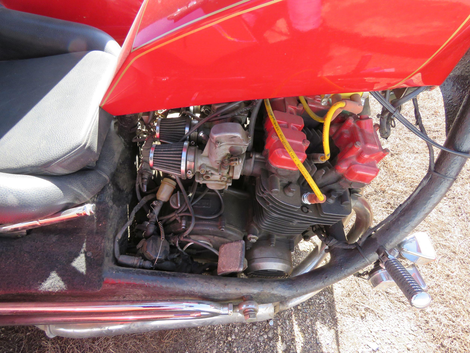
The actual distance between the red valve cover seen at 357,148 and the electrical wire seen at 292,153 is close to 13 cm.
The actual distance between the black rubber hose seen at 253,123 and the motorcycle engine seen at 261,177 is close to 11 cm.
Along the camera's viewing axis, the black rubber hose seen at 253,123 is 64 cm out.
